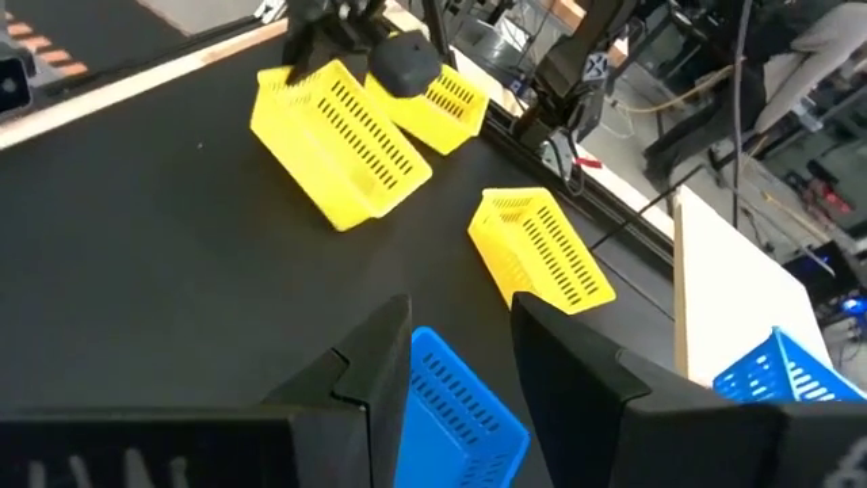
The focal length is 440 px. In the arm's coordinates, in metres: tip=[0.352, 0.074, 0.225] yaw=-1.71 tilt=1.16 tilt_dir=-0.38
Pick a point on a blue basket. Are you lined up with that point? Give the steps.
Blue basket: at (465, 441)
Spot straight below the gripper: below the picture
Gap right in the picture ≈ 0.134 m
Gap up in the picture ≈ 0.053 m
Picture right, in the arm's axes = (cos(yaw), sin(yaw)) = (cos(-1.71), sin(-1.71)) = (-0.139, -0.990)
Picture up, in the arm's axes = (-sin(yaw), cos(yaw)) = (0.990, -0.139)
Move = gap right × picture right + gap up × picture up = 0.134 × (-0.139, -0.990) + 0.053 × (0.990, -0.139) = (0.034, -0.140) m
New position = tip + move = (0.352, 0.074) + (0.034, -0.140) = (0.386, -0.066) m
Distance to move = √(0.034² + (-0.140)²) = 0.144 m
Lined up (within 0.02 m)? 0.144 ≥ 0.02, so no
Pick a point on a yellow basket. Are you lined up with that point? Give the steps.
Yellow basket: at (564, 265)
Spot straight below the gripper: below the picture
Gap right in the picture ≈ 0.264 m
Gap up in the picture ≈ 0.262 m
Picture right, in the arm's axes = (cos(yaw), sin(yaw)) = (cos(-1.71), sin(-1.71)) = (-0.139, -0.990)
Picture up, in the arm's axes = (-sin(yaw), cos(yaw)) = (0.990, -0.139)
Move = gap right × picture right + gap up × picture up = 0.264 × (-0.139, -0.990) + 0.262 × (0.990, -0.139) = (0.223, -0.298) m
New position = tip + move = (0.352, 0.074) + (0.223, -0.298) = (0.575, -0.224) m
Distance to move = √(0.223² + (-0.298)²) = 0.372 m
Lined up (within 0.02 m)? 0.372 ≥ 0.02, so no
